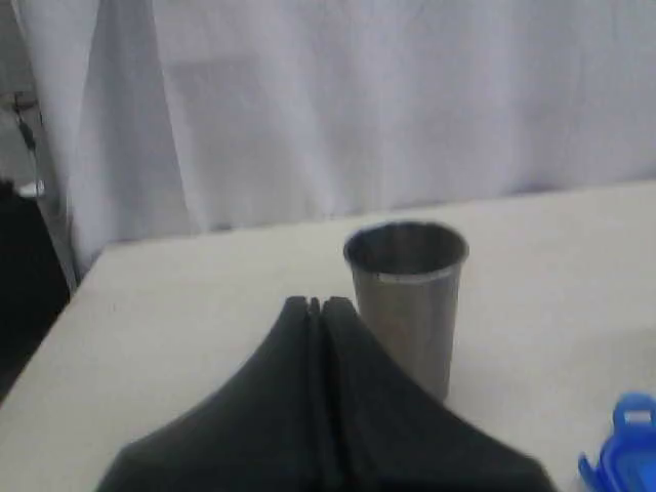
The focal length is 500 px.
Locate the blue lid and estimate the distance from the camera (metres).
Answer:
[622, 452], 0.327 metres

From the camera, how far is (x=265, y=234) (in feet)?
2.27

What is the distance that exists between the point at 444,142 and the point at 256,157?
0.843 feet

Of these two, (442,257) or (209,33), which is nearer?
(442,257)

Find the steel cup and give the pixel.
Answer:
(410, 292)

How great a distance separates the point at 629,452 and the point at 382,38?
1.635 feet

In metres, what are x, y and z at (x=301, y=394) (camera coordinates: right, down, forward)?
(-0.004, 0.025, 0.074)

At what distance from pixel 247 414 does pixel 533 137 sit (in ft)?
2.36

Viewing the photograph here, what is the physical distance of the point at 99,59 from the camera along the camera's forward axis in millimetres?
604

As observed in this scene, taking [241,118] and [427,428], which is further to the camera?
[241,118]

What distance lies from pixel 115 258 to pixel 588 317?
1.831ft

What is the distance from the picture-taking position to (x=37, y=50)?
58.5 cm

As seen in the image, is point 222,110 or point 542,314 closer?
point 542,314

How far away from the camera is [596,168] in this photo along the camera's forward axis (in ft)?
2.40

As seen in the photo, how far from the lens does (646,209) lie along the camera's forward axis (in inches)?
25.15

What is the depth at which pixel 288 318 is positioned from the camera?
0.10m

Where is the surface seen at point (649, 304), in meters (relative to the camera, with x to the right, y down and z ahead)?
(0.297, 0.075, 0.468)

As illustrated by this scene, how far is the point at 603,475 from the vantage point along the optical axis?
315mm

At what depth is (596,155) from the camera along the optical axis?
72.4 cm
